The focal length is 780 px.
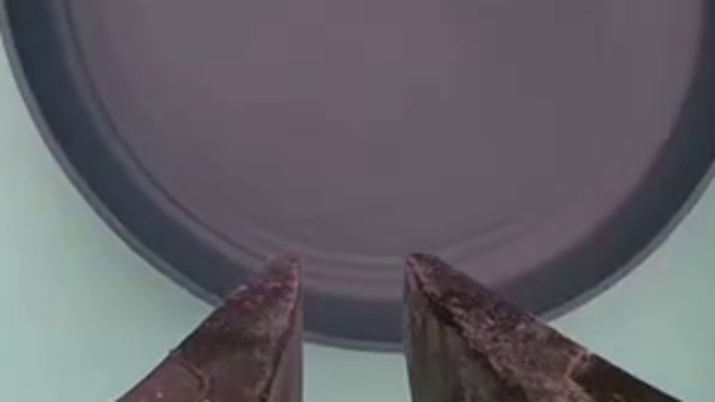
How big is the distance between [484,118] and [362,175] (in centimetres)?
3.8

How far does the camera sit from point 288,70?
0.196 meters

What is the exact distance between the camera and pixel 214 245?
18.7cm

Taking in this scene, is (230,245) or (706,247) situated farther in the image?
(706,247)

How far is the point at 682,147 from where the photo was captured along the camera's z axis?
0.718 feet

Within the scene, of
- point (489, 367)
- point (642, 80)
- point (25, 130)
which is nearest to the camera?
point (489, 367)

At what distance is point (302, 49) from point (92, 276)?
3.09 inches

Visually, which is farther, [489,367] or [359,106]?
[359,106]

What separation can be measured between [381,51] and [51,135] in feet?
0.282

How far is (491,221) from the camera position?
212 millimetres

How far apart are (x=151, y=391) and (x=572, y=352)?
0.039 m

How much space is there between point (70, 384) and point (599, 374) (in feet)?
0.509

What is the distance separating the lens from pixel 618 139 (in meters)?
0.220

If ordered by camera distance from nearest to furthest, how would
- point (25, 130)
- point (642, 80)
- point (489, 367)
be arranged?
point (489, 367), point (25, 130), point (642, 80)

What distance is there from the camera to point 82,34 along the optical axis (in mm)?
182

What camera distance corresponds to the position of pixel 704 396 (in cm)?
24.2

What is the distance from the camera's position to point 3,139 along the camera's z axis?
18.4cm

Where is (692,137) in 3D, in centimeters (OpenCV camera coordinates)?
(9.1, -1.8, 21.8)

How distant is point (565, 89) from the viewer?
0.711 ft

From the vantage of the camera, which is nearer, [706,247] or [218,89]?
[218,89]

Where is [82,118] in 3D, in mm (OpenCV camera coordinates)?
(-67, -20, 182)

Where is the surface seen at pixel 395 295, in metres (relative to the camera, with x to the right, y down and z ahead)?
(0.009, 0.024, 0.202)

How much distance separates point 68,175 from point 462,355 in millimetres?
118
